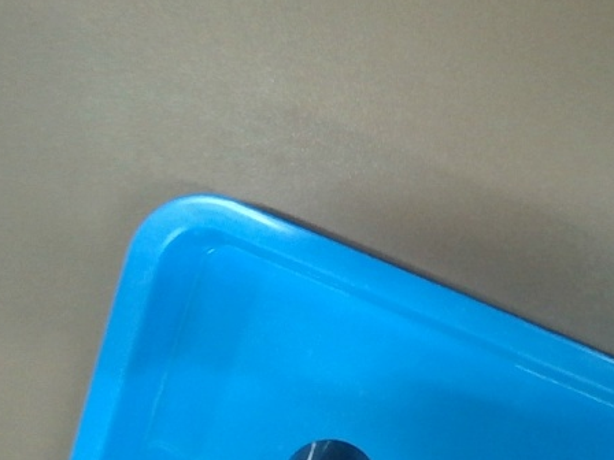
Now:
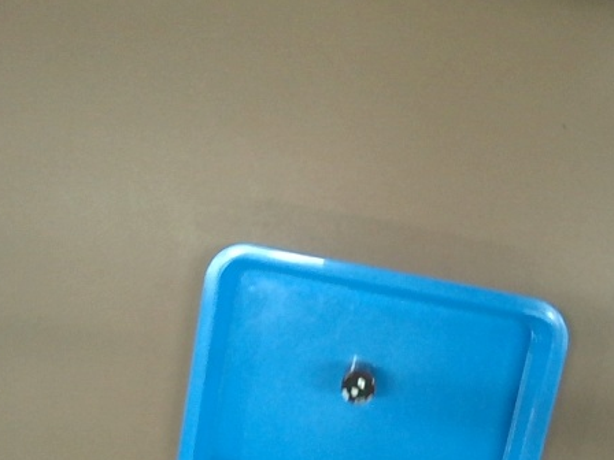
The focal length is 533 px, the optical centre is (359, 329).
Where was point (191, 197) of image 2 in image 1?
[132, 69]
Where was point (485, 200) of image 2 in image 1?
out of view
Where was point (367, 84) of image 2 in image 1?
out of view
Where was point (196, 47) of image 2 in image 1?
out of view
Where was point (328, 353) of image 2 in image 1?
[350, 429]
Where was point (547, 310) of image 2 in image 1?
out of view
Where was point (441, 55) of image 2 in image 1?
out of view
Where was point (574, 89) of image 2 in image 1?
out of view
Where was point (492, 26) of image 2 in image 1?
out of view
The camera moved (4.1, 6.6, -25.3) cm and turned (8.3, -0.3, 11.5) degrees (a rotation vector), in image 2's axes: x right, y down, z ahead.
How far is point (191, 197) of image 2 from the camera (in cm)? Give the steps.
Same point in image 1: (132, 69)
Lens distortion: small
With the camera's turn undone = (132, 69) rotated by (-8.3, 0.3, -11.5) degrees = (109, 205)
Shift in x = 109 - 191 = -82 px
Pixels from centre = 109 - 359 = -250 px
Depth = (focal length * move right - pixels from centre * move ahead) / shift = (533 * 4.1 - (-250) * (-25.3)) / (-82) = (2185.3 - 6325) / (-82) = -4139.7 / (-82) = 50.5 cm
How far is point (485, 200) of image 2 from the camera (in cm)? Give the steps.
Same point in image 1: out of view, so can't triangulate
Depth by eye: about 49.5 cm
